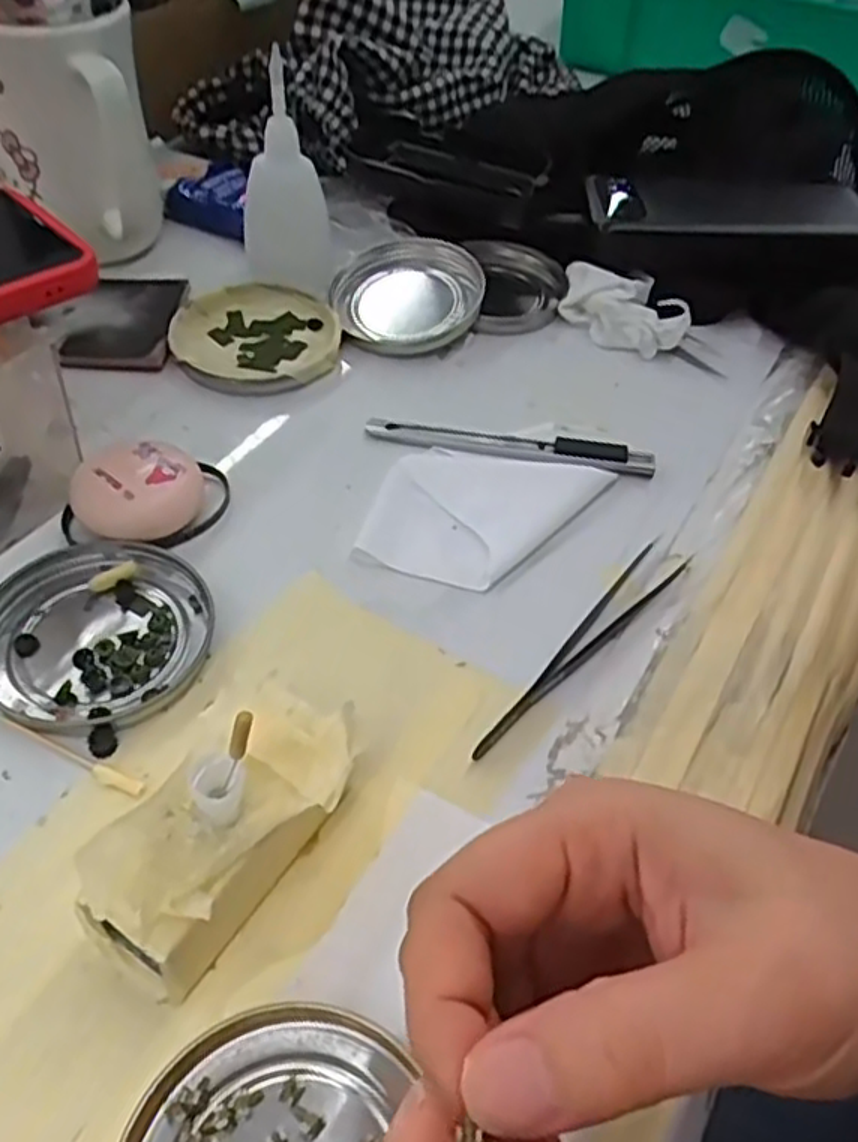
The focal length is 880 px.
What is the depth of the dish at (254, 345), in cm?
43.0
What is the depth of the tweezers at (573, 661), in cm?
32.0
